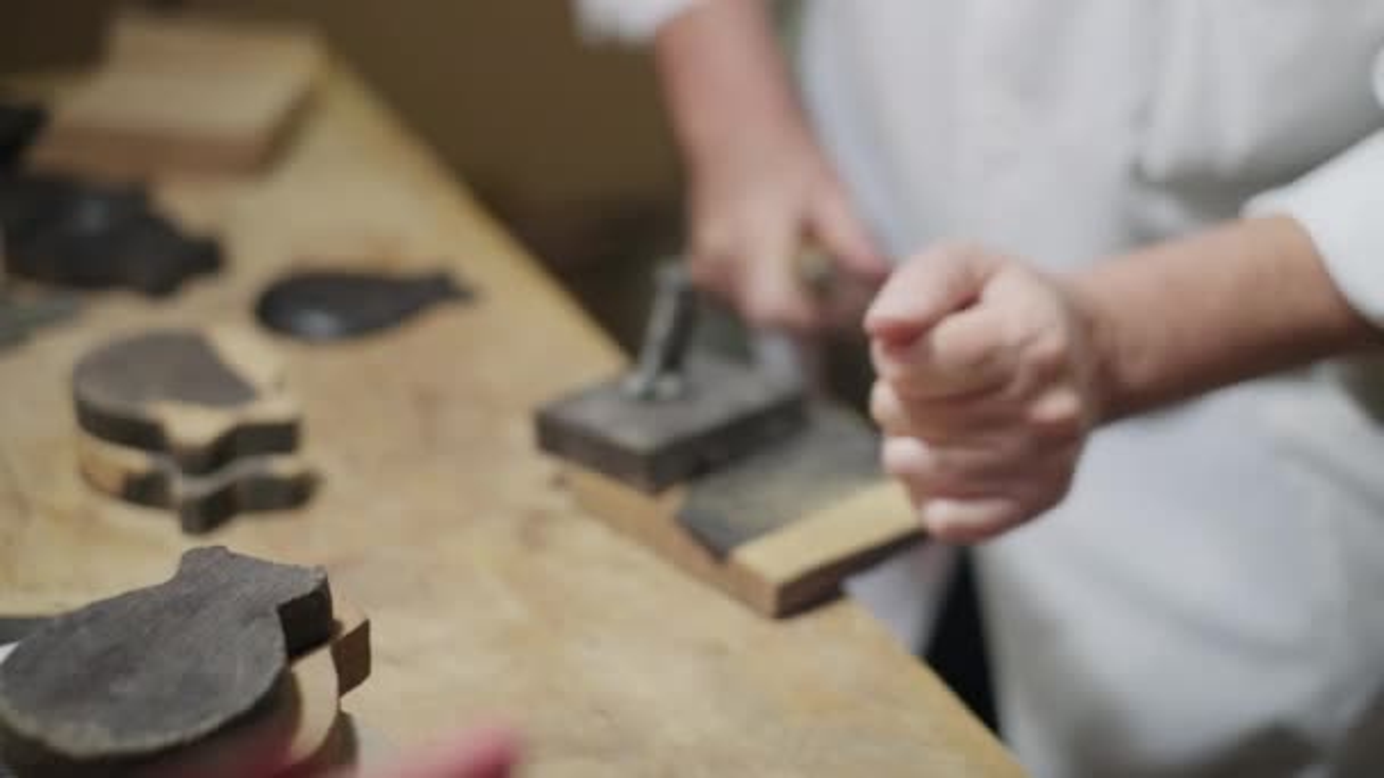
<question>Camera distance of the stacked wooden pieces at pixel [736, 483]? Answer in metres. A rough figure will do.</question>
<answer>0.89 m</answer>
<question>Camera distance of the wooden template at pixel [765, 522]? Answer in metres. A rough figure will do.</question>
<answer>0.87 m</answer>
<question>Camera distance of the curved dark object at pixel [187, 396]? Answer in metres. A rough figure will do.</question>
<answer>0.89 m</answer>
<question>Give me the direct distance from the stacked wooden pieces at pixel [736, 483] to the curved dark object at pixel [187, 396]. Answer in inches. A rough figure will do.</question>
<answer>8 in</answer>
